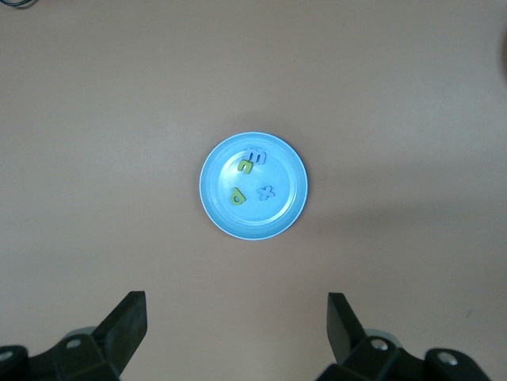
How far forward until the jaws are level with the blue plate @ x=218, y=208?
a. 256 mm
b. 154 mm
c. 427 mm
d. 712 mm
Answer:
c
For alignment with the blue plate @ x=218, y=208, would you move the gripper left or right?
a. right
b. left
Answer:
b
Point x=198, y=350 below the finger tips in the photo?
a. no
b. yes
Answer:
b
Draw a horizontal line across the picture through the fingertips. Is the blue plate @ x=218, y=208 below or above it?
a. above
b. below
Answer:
a
